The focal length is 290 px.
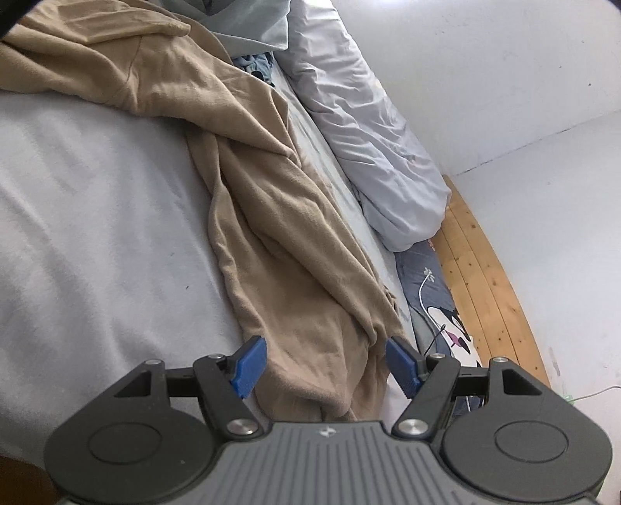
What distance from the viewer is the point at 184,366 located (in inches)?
5.60

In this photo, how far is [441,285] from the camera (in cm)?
101.0

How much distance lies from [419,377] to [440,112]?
1616 millimetres

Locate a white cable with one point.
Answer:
(421,297)

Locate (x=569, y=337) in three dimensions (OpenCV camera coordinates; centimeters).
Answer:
(97.7, 26.2, 84.7)

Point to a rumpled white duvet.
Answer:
[369, 128]

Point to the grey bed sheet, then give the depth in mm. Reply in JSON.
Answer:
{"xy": [97, 232], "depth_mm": 115}

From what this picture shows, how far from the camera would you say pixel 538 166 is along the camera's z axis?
4.288ft

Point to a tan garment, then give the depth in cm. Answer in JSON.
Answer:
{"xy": [271, 217], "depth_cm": 22.2}

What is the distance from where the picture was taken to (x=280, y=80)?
1.819 feet

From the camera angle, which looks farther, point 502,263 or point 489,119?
point 489,119

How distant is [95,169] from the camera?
118mm

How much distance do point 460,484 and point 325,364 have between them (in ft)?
0.65

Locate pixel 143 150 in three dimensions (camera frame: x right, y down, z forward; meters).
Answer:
(-0.125, -0.083, 0.156)

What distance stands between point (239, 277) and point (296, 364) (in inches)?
3.05

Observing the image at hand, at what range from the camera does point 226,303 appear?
0.19 metres

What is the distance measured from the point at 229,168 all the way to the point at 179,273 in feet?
0.31

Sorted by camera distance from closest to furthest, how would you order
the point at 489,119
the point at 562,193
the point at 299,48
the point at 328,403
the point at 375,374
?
the point at 328,403 < the point at 375,374 < the point at 299,48 < the point at 562,193 < the point at 489,119

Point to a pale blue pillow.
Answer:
(248, 27)

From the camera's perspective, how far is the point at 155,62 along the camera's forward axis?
5.69 inches

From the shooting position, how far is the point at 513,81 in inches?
43.80

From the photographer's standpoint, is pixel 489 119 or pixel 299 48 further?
pixel 489 119
